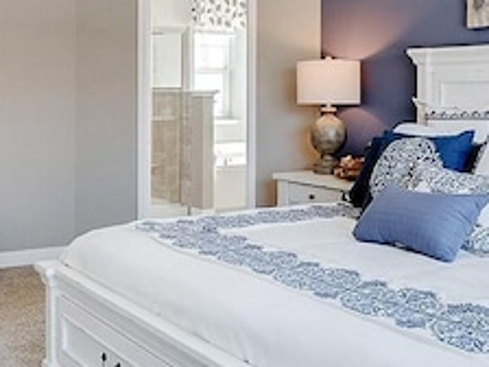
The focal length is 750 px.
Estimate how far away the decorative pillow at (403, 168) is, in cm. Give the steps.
Edges: (367, 200), (441, 159)
Real size ≈ 33.7 cm
Size in pixels = √((441 - 367)² + (200 - 159)²) = 85 px
Depth = focal length × real size / size in pixels = 750 × 33.7 / 85 = 297.4 cm
